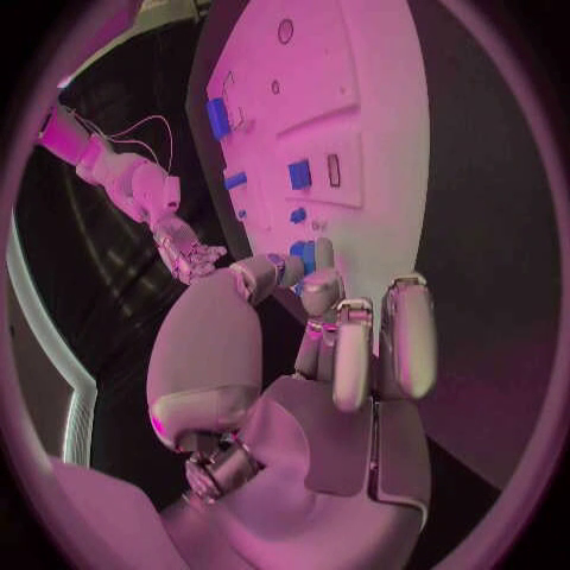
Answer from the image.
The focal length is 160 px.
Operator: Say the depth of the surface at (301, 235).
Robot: 22.6 cm
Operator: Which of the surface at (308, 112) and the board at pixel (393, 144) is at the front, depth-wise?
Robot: The board at pixel (393, 144)
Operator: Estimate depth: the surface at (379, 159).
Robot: 9.6 cm
